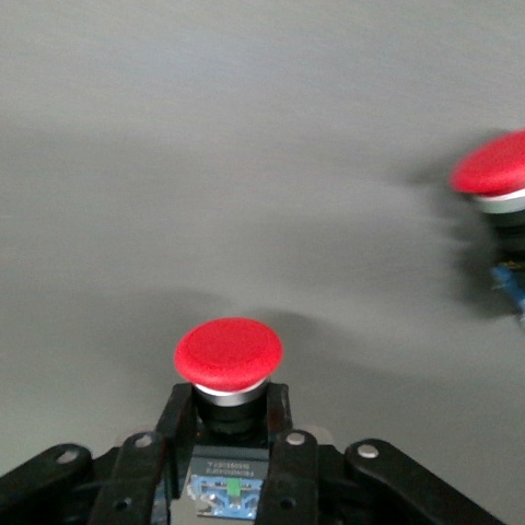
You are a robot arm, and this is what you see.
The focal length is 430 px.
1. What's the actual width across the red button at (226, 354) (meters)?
0.037 meters
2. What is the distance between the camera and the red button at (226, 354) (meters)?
0.145 meters
